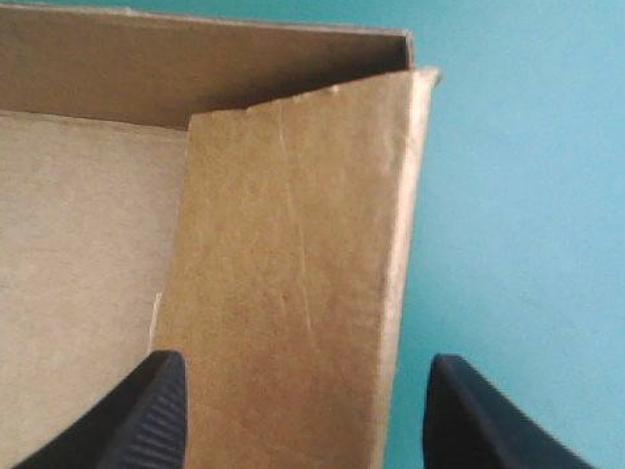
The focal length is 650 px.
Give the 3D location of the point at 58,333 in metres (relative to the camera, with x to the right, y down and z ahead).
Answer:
(-0.098, 0.038, 0.250)

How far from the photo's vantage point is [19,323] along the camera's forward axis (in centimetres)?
25.3

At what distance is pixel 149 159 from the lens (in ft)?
0.825

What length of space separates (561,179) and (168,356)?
178 mm

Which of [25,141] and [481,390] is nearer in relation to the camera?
[481,390]

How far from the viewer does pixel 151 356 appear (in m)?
0.114

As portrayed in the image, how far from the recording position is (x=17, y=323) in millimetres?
253

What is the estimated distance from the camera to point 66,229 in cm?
25.3

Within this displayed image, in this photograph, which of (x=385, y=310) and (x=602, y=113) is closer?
(x=385, y=310)

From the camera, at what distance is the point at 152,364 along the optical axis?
0.109m

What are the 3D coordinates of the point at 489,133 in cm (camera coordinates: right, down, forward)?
(6.6, -3.8, 24.5)

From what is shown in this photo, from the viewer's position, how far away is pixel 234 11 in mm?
261

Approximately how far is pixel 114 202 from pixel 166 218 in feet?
0.071

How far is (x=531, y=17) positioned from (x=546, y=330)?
11.6 cm

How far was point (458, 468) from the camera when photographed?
0.101 m

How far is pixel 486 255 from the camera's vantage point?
0.796 ft

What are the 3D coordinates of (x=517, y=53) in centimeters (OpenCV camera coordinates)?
(7.7, -6.8, 24.6)

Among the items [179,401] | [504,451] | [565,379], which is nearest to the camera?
[504,451]

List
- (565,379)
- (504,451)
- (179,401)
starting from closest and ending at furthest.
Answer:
(504,451) < (179,401) < (565,379)

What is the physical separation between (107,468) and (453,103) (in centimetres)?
20.2

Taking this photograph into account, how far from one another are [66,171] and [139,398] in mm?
181

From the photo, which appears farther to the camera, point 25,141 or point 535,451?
point 25,141

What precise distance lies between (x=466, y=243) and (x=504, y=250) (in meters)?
0.014
